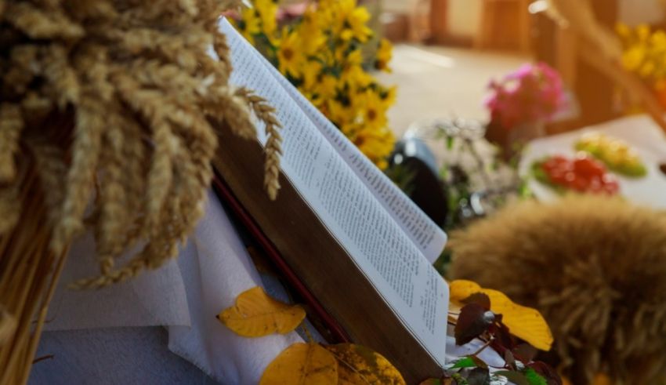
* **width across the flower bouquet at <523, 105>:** 17.0 cm
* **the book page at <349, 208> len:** 24.6 cm
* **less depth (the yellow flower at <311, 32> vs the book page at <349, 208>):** the book page
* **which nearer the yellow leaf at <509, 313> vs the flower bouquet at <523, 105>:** the yellow leaf
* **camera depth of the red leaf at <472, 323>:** 76.7 cm
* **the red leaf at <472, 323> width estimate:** 2.7 cm
